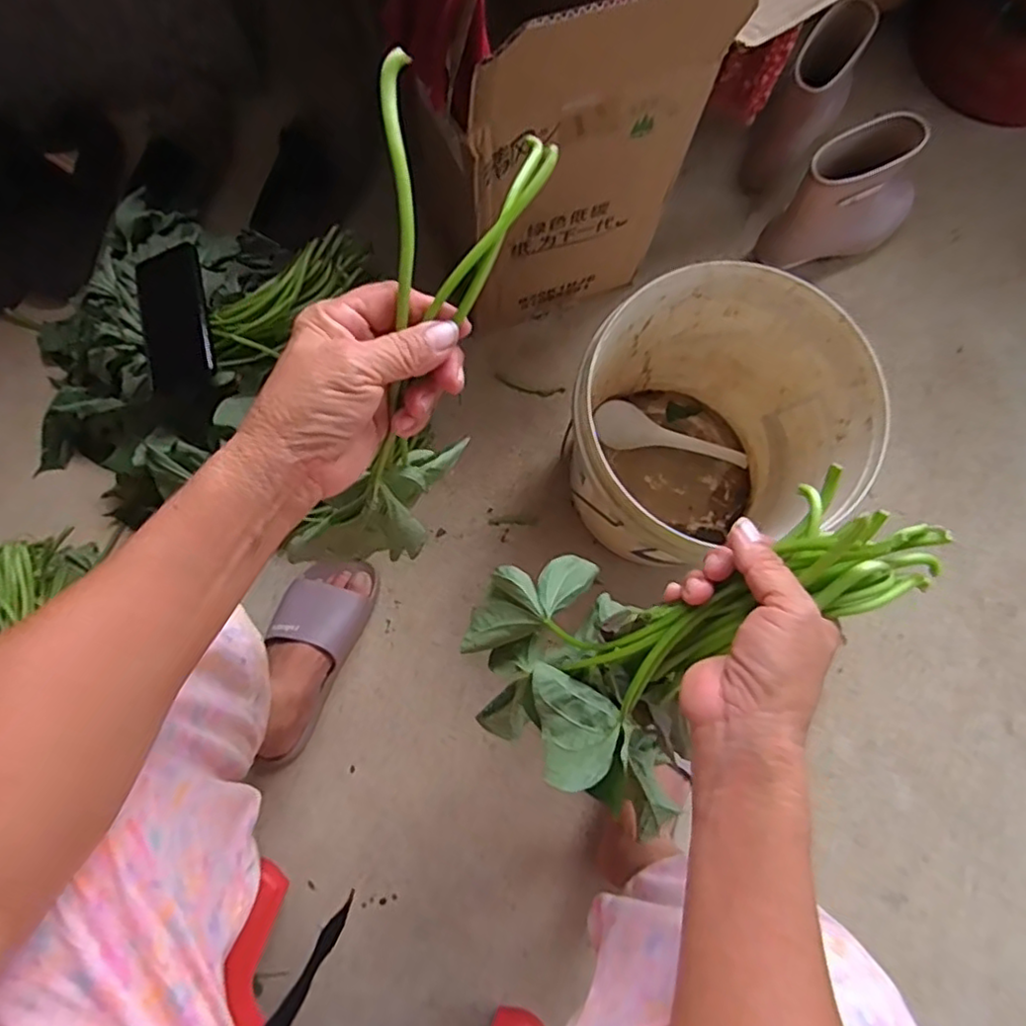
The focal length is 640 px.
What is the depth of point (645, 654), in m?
0.309
